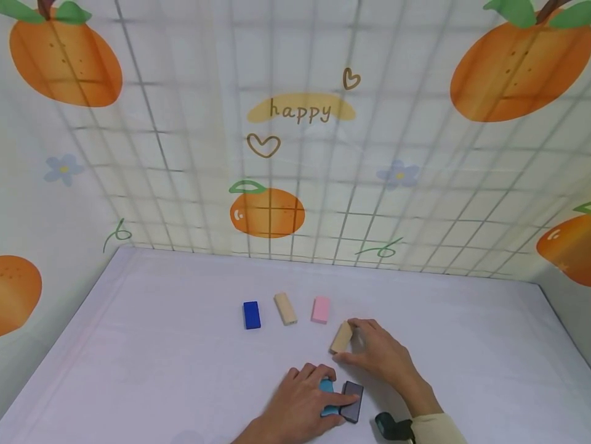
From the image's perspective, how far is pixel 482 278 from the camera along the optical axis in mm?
746

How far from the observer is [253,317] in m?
0.62

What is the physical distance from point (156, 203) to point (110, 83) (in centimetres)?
28.0

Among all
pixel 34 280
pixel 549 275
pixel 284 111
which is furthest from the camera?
pixel 549 275

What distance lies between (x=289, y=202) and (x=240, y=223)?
128mm

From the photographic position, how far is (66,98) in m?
0.47

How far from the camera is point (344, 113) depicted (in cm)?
46.5

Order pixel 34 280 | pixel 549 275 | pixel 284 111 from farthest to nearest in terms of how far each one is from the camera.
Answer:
pixel 549 275 → pixel 34 280 → pixel 284 111

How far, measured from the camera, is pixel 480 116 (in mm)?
455

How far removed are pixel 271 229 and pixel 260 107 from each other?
11.84 inches

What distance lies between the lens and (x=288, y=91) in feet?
1.46

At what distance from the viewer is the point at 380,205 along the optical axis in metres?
0.59

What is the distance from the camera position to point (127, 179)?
1.959ft

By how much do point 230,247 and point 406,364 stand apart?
1.479 feet

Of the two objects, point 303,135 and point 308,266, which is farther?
point 308,266

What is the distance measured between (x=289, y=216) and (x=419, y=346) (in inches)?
14.03

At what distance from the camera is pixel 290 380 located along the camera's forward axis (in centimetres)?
49.3

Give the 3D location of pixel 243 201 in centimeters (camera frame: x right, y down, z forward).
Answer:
(-10.7, -4.6, 61.1)

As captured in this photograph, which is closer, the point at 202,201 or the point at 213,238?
the point at 202,201

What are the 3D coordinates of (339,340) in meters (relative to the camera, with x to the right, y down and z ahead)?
(0.082, 0.250, 0.589)

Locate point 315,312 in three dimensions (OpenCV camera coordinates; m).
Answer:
(0.040, 0.205, 0.633)

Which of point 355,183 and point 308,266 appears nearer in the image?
point 355,183

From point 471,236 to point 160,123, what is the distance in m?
0.64
